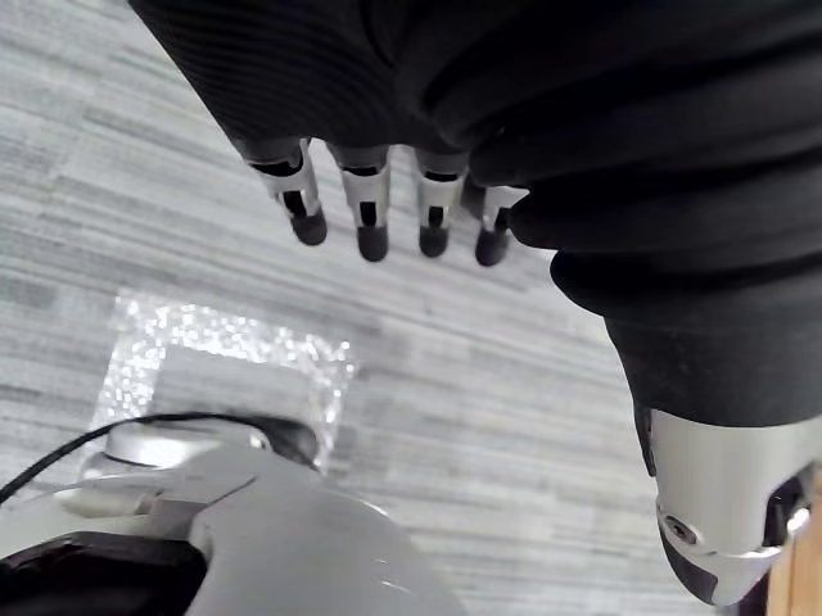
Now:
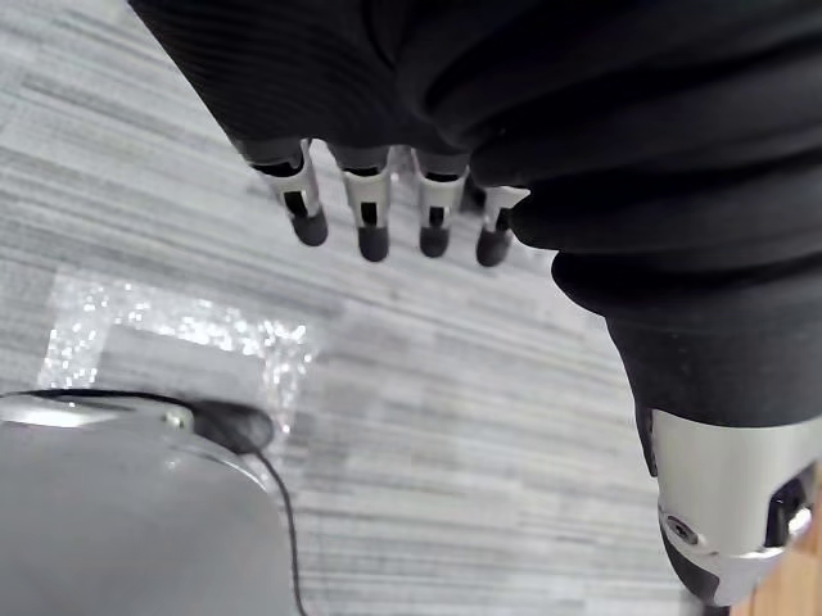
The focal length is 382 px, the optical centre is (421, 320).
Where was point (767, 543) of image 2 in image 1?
on the gripper
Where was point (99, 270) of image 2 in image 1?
[156, 292]
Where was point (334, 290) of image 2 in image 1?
[373, 308]
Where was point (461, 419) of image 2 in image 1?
[496, 432]
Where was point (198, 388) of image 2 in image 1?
[248, 404]
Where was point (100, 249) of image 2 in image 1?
[158, 273]
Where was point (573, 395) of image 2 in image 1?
[604, 408]
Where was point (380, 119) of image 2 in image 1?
on the gripper
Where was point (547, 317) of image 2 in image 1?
[577, 331]
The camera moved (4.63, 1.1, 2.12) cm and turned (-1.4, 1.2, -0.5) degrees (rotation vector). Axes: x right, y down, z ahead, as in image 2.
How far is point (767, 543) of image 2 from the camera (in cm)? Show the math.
Match in image 1: it moves with the camera, so can't triangulate
Depth ≈ 9.0 cm
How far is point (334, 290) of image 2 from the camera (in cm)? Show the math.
Match in image 1: (373, 308)
Lens distortion: small
With the camera's turn undone = (373, 308) rotated by (1.4, -1.2, 0.5) degrees = (365, 298)
Disparity in x = 365 − 334 = 31 px
Pixels from centre = 365 − 421 = -56 px
Depth = (focal length × move right − pixels from centre × move ahead) ÷ disparity = (382 × 4.63 − (-56) × 2.12) ÷ 31 = (1768.66 − (-118.72)) ÷ 31 = 1887.38 ÷ 31 = 60.9 cm
